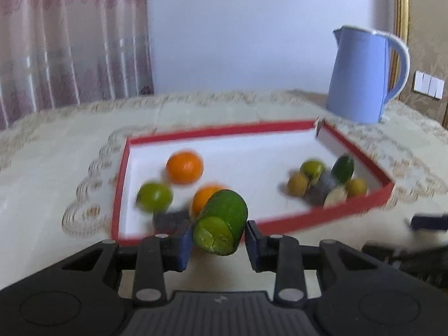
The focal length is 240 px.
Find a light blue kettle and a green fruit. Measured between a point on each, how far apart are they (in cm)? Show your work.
Light blue kettle: pixel (359, 95), depth ≈ 47.7 cm
Green fruit: pixel (155, 195), depth ≈ 23.2 cm
Difference across the image ≈ 43.0 cm
Depth difference = 47.7 − 23.2 = 24.5 cm
Total distance = √(difference across the image² + depth difference²) = √(43.0² + 24.5²) = 49.5 cm
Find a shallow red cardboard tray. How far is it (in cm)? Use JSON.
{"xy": [253, 159], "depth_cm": 34.0}
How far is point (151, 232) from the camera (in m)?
0.222
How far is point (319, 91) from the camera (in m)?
1.084
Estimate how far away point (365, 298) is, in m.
0.051
